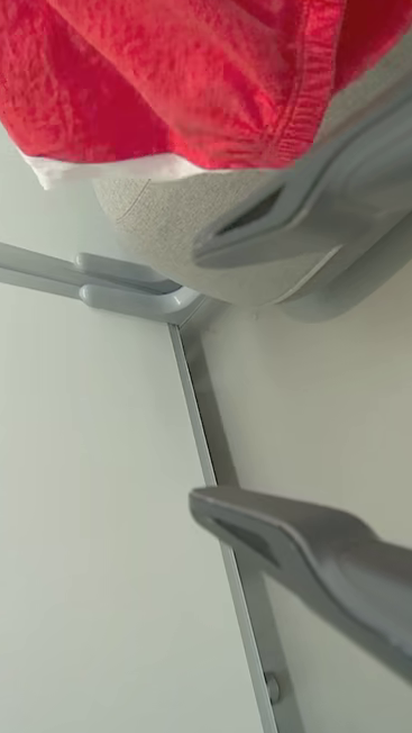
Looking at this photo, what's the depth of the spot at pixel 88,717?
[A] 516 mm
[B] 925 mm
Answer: A
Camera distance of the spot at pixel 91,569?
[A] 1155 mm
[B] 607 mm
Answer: B
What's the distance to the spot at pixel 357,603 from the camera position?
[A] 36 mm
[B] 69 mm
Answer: B
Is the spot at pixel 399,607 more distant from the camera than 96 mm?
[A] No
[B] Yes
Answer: A
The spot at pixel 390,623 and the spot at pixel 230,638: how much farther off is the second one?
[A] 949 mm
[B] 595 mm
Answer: B
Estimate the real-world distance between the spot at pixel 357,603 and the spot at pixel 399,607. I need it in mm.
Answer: 6 mm
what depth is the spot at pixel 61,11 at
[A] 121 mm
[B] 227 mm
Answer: B
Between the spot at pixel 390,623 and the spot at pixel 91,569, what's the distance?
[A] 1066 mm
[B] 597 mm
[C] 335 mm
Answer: B
